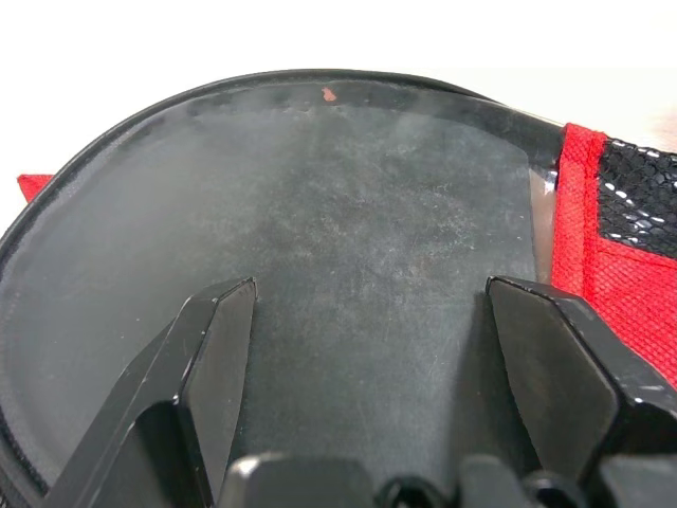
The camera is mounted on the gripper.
1. Is the surface at (129, 189) at less than 220 millimeters from the camera? True or false?
True.
2. does the surface at (419, 104) sit closer to the lens than the surface at (342, 433) does
True or false?
False.
3. From this vantage point, how far off is the surface at (513, 415)? Give it in mm.
Roughly 93 millimeters.
4. At what distance from the camera does the surface at (238, 389) appear? Give it in mm.
Roughly 89 millimeters.
5. How far does the camera sit from the surface at (110, 245)? Give it in mm.
Roughly 126 millimeters.
6. The surface at (495, 297) is how far from the camera? Give it in mm.
Roughly 107 millimeters.
